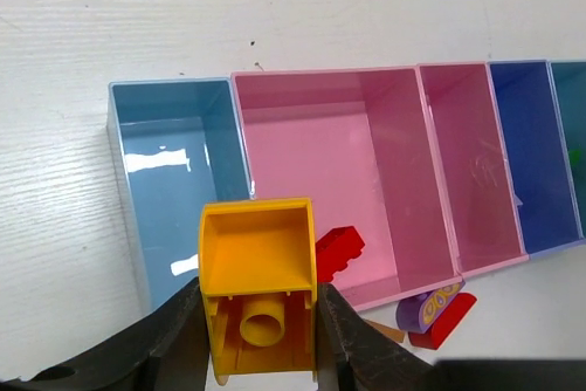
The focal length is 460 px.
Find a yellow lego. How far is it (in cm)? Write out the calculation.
Location: (256, 246)
Edges: (253, 200), (263, 371)
Apparent span = √((263 - 253)² + (371 - 200)²) = 171 px
Real span ≈ 5.5 cm
Distance from the camera = focal length · real span / apparent span = 460 · 5.5 / 171 = 14.8 cm
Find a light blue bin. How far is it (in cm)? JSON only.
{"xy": [173, 130], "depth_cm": 34.1}
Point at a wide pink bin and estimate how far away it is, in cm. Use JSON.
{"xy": [339, 138], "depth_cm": 39.7}
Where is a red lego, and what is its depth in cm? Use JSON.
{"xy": [342, 244], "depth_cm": 35.2}
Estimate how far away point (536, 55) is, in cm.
50.7
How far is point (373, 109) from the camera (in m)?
0.399
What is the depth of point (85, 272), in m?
0.314
